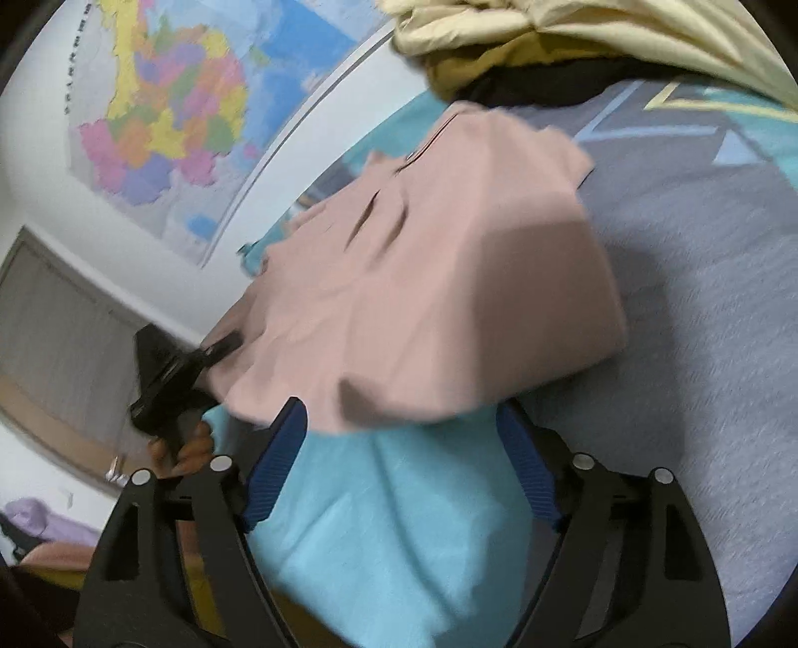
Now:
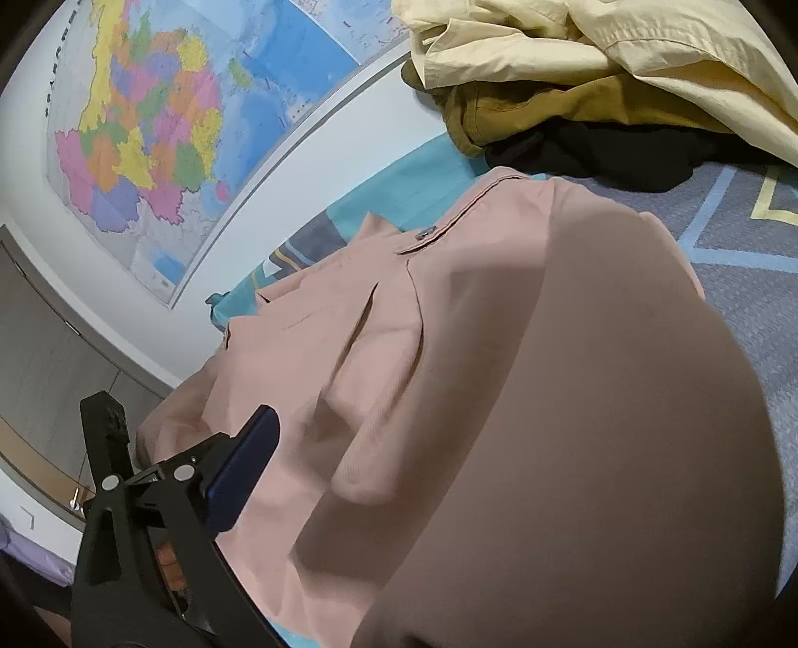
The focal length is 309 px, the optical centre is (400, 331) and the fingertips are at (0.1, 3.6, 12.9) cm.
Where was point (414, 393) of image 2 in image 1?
[401, 241]
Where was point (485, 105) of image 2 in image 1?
[449, 65]
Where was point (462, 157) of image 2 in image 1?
[442, 103]
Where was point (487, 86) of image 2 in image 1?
[447, 52]
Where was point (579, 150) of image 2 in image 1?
[519, 86]
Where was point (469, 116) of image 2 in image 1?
[439, 74]
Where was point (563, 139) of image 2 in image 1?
[507, 80]
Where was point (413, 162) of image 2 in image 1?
[409, 112]
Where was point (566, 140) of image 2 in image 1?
[510, 81]
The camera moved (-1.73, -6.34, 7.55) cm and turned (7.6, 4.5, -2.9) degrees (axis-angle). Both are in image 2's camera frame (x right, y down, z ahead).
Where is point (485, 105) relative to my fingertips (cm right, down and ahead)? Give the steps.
Same point in image 1: (449, 65)
Lens distortion: too large to triangulate
Estimated depth ≈ 16.0 cm
Right of the camera ≈ 5.7 cm
Down from the camera ≈ -15.1 cm
From the fingertips = (right, down, depth) - fingertips = (5.7, -15.1, 16.0) - (0.1, 3.6, 12.9) = (5.6, -18.7, 3.1) cm
Would the fingertips close on that exact spot? no
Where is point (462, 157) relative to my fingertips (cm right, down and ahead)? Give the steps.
Same point in image 1: (442, 103)
Lens distortion: too large to triangulate
Estimated depth ≈ 25.7 cm
Right of the camera ≈ 5.9 cm
Down from the camera ≈ -16.6 cm
From the fingertips = (right, down, depth) - fingertips = (5.9, -16.6, 25.7) - (0.1, 3.6, 12.9) = (5.8, -20.2, 12.8) cm
Would the fingertips close on that exact spot? no
